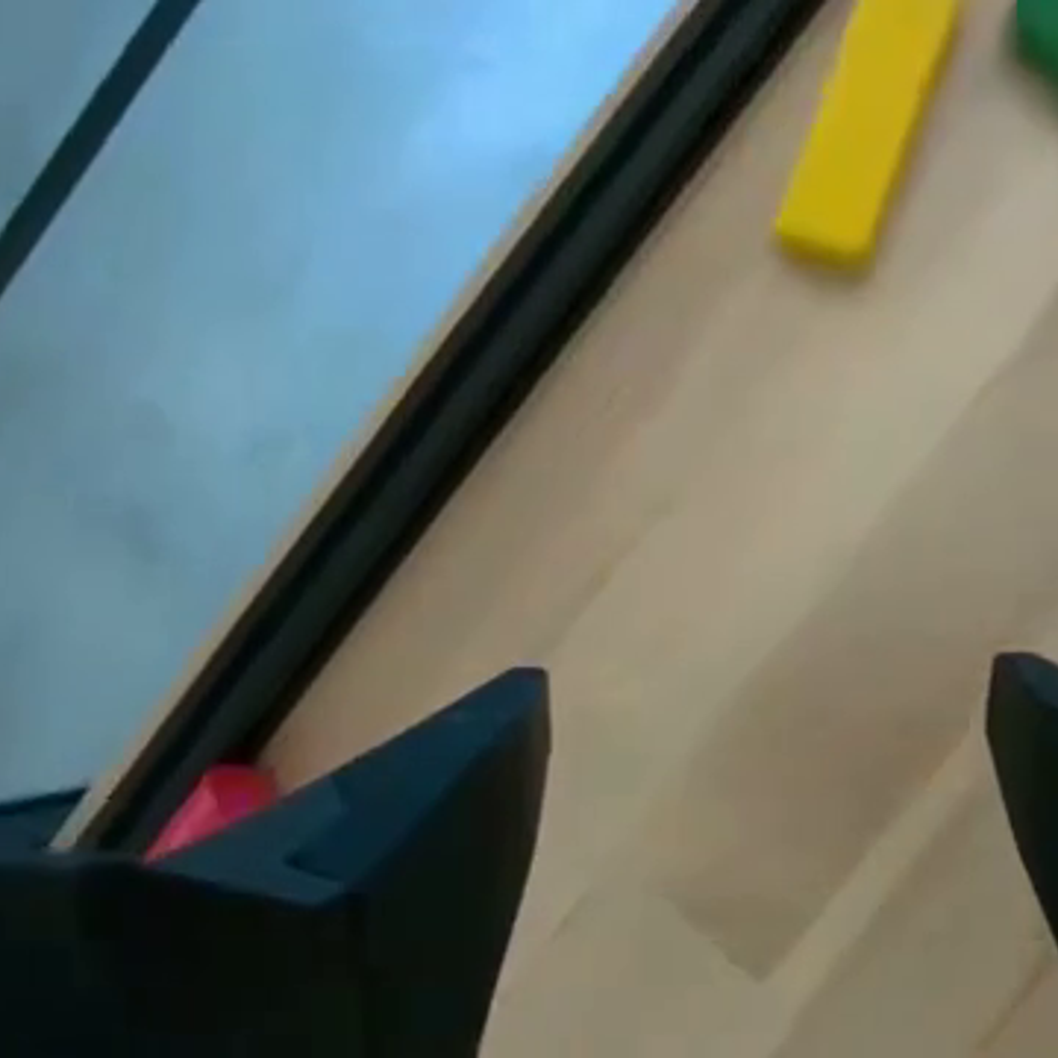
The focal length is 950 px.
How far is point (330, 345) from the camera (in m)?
1.322
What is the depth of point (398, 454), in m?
0.262
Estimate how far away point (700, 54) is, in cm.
25.3
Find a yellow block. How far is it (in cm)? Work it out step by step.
Location: (891, 57)
Opposite edges: (820, 106), (911, 139)
Size in pixels = sqrt((911 - 820)**2 + (139 - 106)**2) = 97 px
Real size ~ 2.6 cm
Depth = focal length * real size / size in pixels = 950 * 2.6 / 97 = 25.5 cm
